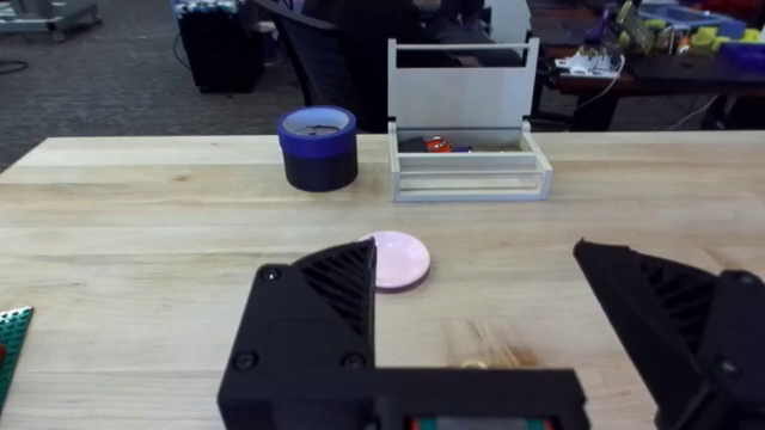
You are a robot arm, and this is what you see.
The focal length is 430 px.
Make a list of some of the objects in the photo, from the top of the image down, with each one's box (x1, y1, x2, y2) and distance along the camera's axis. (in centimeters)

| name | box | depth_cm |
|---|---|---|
| yellow plastic part | [690, 33, 714, 56] | 128.9 |
| white wooden box | [388, 39, 552, 202] | 56.6 |
| white power strip | [555, 53, 619, 80] | 121.2 |
| blue tape roll | [277, 106, 356, 159] | 53.6 |
| pink plate | [361, 231, 430, 291] | 42.6 |

